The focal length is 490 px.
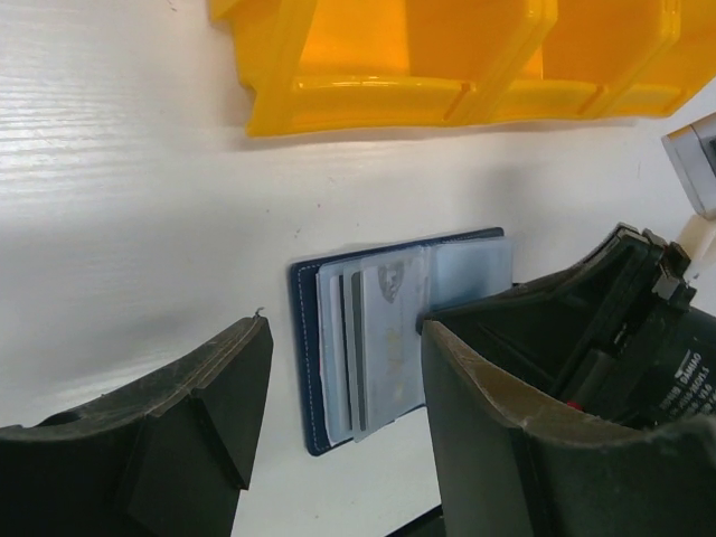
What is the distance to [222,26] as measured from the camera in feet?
0.68

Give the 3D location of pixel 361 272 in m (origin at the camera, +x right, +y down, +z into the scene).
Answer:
(0.002, 0.002, 0.258)

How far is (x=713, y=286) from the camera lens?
0.56m

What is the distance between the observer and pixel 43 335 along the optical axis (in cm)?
18.1

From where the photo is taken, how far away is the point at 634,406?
21.9 cm

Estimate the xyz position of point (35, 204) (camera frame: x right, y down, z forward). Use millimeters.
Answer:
(-118, -23, 176)

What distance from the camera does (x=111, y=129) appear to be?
18.8 centimetres

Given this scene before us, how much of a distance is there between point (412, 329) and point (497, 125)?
145 mm

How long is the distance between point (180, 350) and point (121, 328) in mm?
27

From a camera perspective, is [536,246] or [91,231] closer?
[91,231]

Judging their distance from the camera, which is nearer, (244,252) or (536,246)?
(244,252)

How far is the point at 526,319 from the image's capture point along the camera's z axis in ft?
0.81

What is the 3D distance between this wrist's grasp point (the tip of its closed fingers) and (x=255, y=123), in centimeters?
9.1

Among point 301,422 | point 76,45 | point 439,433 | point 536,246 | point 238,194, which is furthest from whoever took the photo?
point 536,246

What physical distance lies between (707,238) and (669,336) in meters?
0.04

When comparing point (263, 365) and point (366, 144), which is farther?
point (366, 144)

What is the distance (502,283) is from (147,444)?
289mm

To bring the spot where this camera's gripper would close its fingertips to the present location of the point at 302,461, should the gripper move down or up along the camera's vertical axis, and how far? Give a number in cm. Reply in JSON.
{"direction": "down", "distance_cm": 8.4}

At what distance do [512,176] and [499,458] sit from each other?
0.962 ft

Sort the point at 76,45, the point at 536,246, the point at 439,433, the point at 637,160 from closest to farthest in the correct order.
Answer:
the point at 439,433
the point at 76,45
the point at 536,246
the point at 637,160

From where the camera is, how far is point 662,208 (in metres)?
0.46

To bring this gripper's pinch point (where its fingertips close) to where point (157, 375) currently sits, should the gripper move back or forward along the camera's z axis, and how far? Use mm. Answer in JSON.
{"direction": "back", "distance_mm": 53}

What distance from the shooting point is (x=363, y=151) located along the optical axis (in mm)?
257

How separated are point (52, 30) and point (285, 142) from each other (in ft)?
0.32

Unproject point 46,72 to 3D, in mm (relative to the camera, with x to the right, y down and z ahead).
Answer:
(-112, -71, 174)

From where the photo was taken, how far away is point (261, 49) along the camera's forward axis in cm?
16.8

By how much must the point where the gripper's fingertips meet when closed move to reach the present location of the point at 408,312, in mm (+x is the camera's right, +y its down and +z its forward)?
(33, 7, 127)
